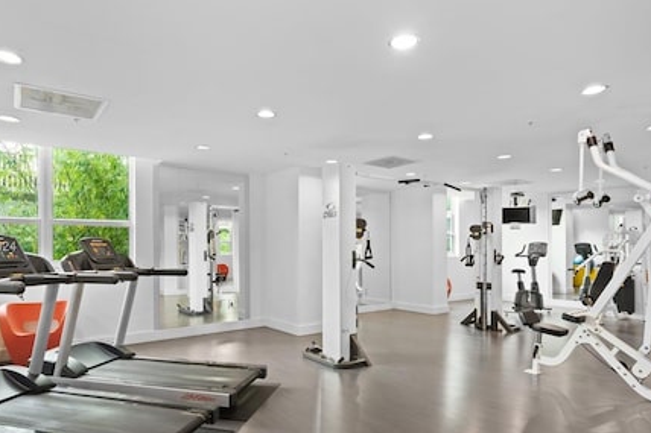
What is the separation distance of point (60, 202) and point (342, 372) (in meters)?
4.37

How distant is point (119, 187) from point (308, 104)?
3.66 metres

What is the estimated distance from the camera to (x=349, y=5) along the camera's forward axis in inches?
92.1

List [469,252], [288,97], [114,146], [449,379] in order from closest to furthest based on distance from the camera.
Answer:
[288,97] < [449,379] < [114,146] < [469,252]

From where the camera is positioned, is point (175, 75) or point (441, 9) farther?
point (175, 75)

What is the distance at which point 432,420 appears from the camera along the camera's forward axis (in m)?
3.30

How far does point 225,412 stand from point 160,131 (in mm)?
3031

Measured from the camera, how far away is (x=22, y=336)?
4.62 m

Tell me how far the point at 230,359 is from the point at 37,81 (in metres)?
3.54

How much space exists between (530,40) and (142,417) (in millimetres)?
3586

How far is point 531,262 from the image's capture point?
329 inches

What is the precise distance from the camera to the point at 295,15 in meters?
2.43

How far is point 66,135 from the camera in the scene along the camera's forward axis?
15.8ft

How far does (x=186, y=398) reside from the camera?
3.41 metres

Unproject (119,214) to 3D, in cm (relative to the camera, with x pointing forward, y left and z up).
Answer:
(610, 302, 1)

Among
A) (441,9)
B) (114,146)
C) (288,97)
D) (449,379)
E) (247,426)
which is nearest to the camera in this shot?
(441,9)

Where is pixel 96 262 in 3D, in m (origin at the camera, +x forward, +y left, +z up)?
(3.94, 2.19, -0.44)

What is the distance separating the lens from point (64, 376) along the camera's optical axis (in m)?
3.75

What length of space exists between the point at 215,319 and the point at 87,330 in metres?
1.94

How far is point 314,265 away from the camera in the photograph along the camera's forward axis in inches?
272

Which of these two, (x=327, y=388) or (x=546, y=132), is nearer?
(x=327, y=388)

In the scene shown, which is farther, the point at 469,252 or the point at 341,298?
the point at 469,252

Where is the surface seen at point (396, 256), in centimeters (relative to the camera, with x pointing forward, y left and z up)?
(944, -154, -90)
